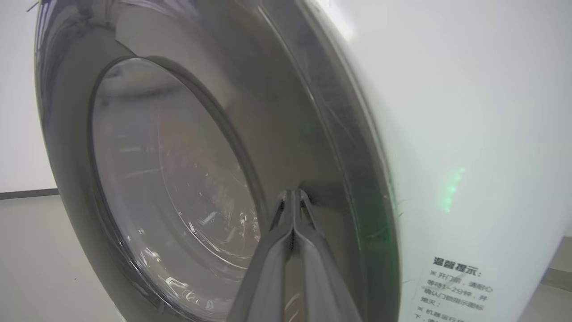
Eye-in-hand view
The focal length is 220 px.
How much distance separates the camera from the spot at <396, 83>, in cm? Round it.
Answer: Approximately 10 cm
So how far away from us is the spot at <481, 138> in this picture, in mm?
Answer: Approximately 82 mm
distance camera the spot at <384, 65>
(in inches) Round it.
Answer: Approximately 4 in
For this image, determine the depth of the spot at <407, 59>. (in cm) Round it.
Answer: Approximately 9 cm
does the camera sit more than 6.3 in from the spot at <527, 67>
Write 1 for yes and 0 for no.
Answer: 0
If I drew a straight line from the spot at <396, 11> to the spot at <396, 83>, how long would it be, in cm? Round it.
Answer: Approximately 3 cm
